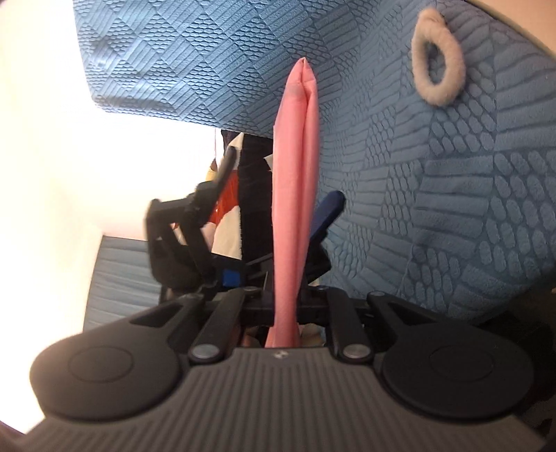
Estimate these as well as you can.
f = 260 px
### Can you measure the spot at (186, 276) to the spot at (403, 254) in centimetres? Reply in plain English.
It's about 18.2 cm.

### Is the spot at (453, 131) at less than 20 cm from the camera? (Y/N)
Y

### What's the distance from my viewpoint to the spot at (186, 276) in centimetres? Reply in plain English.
20.0 cm, roughly.

